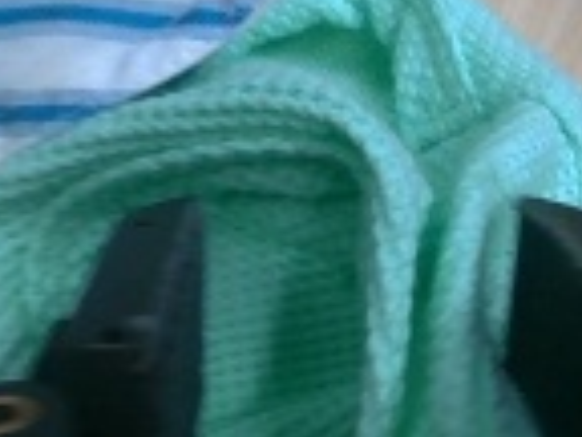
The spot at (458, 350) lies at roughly 0.10 meters from the camera.
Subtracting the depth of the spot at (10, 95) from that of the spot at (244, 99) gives -0.03 meters.
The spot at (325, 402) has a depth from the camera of 0.11 meters.
